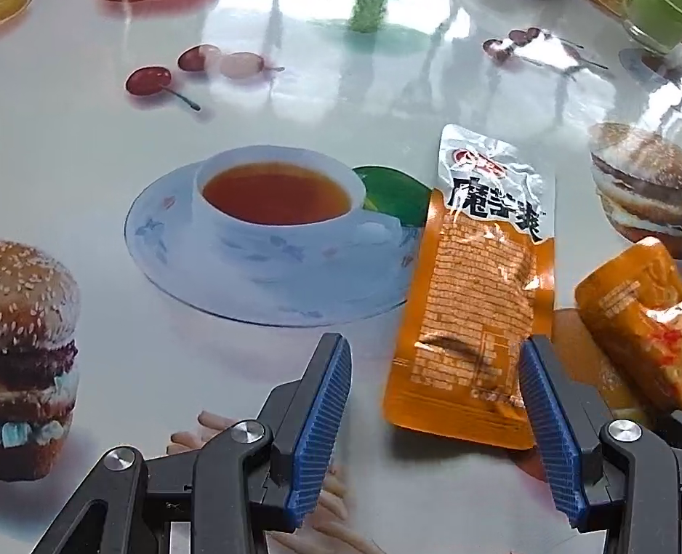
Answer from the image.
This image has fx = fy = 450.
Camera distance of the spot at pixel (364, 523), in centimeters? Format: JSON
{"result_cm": 11.8}
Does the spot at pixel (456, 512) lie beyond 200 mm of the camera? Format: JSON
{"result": false}
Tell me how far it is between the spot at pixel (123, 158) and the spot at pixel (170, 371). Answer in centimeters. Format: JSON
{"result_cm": 8.1}
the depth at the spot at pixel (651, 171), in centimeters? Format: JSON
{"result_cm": 18.6}
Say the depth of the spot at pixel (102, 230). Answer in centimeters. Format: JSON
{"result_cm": 14.1}
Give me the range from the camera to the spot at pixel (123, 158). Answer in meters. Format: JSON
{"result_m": 0.151}
